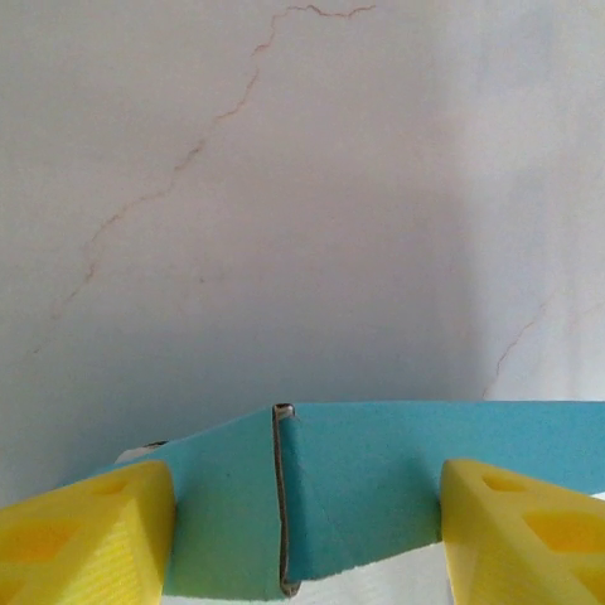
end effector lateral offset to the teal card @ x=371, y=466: 0.012 metres right.
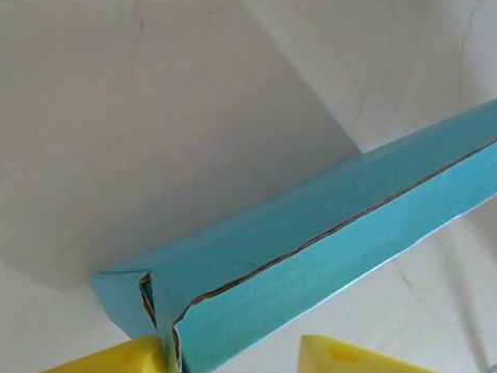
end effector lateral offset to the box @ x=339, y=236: 0.031 metres right.
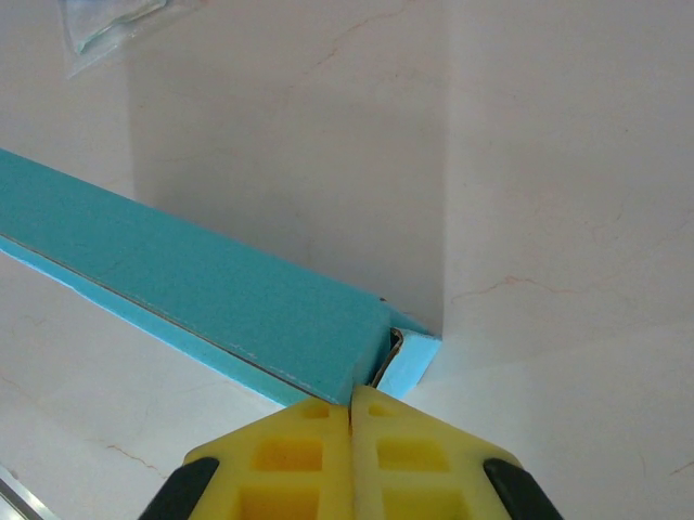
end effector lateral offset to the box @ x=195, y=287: 0.037 metres left.
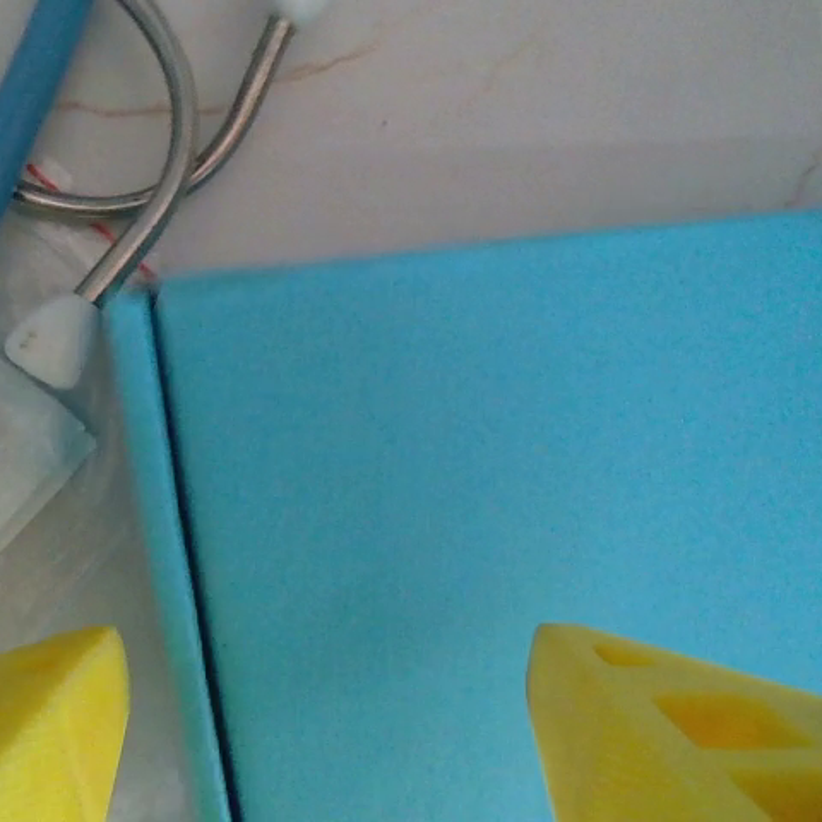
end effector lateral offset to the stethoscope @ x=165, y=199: 0.028 metres left.
